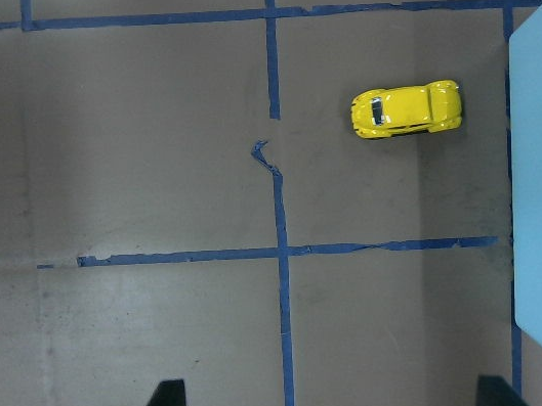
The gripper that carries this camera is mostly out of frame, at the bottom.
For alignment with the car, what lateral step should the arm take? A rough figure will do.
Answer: 7 cm to the right
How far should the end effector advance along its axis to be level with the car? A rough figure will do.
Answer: 31 cm
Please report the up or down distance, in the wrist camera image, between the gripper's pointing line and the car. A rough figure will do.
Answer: 13 cm up
